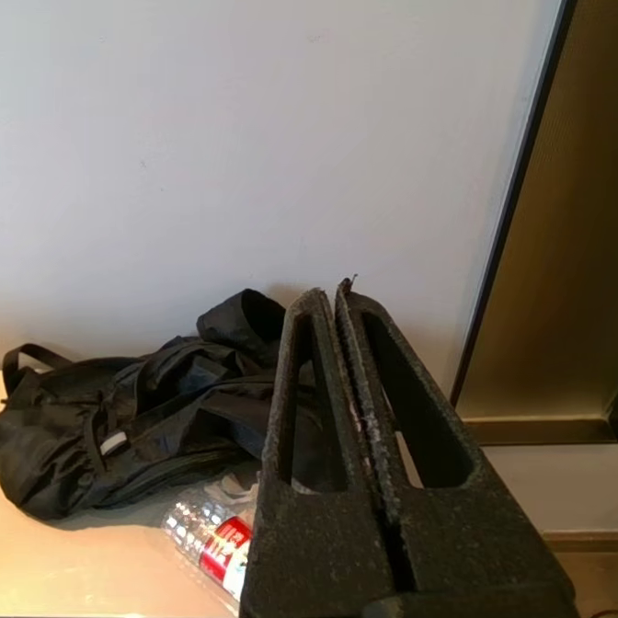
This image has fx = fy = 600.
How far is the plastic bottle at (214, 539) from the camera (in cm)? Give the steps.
Real size ≈ 7.2 cm
Opposite edges: (195, 564), (236, 514)
Size in pixels = sqrt((236 - 195)^2 + (564 - 514)^2) = 65 px
Distance = focal length * real size / size in pixels = 600 * 7.2 / 65 = 66.5 cm
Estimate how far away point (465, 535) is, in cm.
7.5
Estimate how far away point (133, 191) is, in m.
0.657
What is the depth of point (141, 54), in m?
0.544
